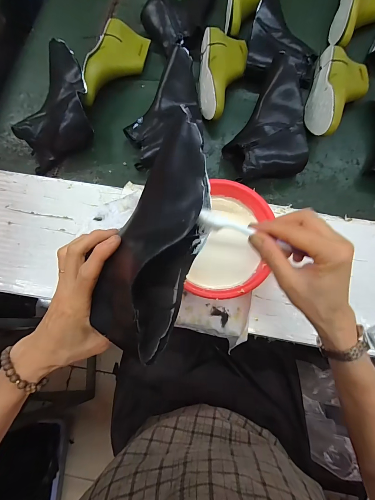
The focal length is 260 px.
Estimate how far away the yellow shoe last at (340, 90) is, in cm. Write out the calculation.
Endpoints: (364, 64), (311, 133)
True size ≈ 18.4 cm
Apparent size = √((364 − 311)² + (133 − 64)²) = 87 px
Distance from the camera = focal length × true size ÷ apparent size = 260 × 18.4 ÷ 87 = 55.0 cm
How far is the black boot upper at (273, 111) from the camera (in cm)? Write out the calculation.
Endpoints: (298, 75), (238, 178)
True size ≈ 24.6 cm
Apparent size = √((298 − 238)² + (178 − 75)²) = 119 px
Distance from the camera = focal length × true size ÷ apparent size = 260 × 24.6 ÷ 119 = 53.7 cm
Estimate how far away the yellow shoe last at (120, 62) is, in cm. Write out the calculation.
Endpoints: (133, 30), (87, 106)
True size ≈ 20.5 cm
Apparent size = √((133 − 87)² + (106 − 30)²) = 89 px
Distance from the camera = focal length × true size ÷ apparent size = 260 × 20.5 ÷ 89 = 59.9 cm
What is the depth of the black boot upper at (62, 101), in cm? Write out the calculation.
Endpoints: (54, 38), (37, 174)
True size ≈ 29.6 cm
Apparent size = √((54 − 37)² + (174 − 38)²) = 137 px
Distance from the camera = focal length × true size ÷ apparent size = 260 × 29.6 ÷ 137 = 56.2 cm
